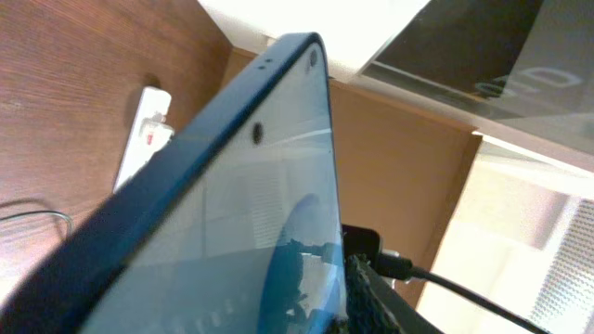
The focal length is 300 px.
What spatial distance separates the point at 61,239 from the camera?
44.4 cm

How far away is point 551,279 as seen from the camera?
4.245ft

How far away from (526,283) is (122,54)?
1691 millimetres

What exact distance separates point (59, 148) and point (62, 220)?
0.386 ft

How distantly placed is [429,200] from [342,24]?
651 millimetres

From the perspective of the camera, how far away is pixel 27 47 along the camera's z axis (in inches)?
11.82

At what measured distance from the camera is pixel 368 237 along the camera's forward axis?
0.673 ft

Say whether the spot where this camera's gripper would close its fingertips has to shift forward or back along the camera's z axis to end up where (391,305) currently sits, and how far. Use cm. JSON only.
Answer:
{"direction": "back", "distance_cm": 3.0}

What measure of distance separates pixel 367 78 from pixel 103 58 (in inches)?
26.86

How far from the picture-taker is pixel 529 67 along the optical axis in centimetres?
72.9

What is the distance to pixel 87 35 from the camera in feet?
1.20

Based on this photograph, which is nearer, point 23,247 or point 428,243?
point 23,247

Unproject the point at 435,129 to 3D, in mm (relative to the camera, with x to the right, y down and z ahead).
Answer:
(430, -119, 937)

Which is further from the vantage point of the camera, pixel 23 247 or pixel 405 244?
pixel 405 244

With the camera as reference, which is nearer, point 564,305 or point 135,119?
point 135,119

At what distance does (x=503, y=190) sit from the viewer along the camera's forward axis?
123.7 cm

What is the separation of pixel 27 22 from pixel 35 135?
12.2cm

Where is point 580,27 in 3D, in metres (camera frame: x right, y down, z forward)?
(0.612, -0.304, 0.648)

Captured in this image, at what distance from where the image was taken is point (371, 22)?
1.487 ft

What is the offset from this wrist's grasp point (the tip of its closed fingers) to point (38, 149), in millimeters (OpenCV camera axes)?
(-305, -55, 257)

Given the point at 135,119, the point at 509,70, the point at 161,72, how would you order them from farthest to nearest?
the point at 509,70 > the point at 161,72 > the point at 135,119

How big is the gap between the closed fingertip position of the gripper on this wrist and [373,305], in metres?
0.03

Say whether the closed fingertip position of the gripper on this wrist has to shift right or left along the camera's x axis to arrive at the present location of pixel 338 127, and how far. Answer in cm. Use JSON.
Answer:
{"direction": "right", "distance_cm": 12.4}

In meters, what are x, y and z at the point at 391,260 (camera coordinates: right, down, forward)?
(0.062, 0.062, 0.201)

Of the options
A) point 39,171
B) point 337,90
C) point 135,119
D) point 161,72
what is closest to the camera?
point 39,171

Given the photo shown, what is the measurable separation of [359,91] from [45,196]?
0.79 metres

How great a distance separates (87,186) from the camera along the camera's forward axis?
461 mm
